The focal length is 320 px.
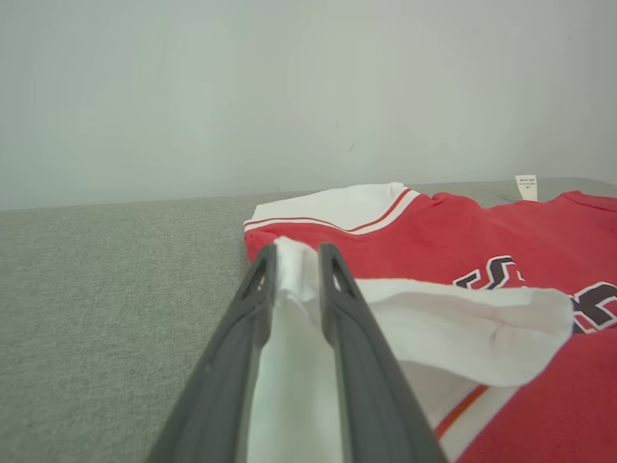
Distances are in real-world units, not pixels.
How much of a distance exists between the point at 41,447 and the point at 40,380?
0.031 metres

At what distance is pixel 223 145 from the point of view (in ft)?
1.420

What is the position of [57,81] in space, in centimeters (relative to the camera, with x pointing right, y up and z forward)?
(-28.8, 17.2, 33.1)

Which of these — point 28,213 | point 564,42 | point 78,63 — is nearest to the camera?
point 28,213

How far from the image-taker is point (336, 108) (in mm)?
459

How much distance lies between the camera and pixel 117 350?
0.151 meters

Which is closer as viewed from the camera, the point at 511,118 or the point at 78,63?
the point at 78,63

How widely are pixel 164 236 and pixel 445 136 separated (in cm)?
49.2

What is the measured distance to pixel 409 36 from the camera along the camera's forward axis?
1.436ft

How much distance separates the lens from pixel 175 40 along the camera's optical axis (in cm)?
35.0

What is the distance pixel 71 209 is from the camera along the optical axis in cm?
27.7

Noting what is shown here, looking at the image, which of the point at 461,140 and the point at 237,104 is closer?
the point at 237,104

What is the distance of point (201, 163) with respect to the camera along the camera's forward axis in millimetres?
435

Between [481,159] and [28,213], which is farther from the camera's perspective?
[481,159]

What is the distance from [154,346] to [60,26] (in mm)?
370

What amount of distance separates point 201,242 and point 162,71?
0.252 m

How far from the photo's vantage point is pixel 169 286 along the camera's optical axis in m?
0.192

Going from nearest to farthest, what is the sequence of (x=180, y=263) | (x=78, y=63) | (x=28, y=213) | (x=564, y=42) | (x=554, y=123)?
(x=180, y=263) → (x=28, y=213) → (x=78, y=63) → (x=564, y=42) → (x=554, y=123)

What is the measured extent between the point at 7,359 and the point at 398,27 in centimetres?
52.0

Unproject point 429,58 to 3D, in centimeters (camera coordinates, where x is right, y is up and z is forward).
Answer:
(17.7, 25.7, 46.5)

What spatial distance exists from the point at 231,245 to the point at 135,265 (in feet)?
0.222

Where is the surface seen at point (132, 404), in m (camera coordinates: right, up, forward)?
(-0.076, -0.075, 0.132)

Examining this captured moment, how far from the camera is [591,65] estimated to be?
553 mm
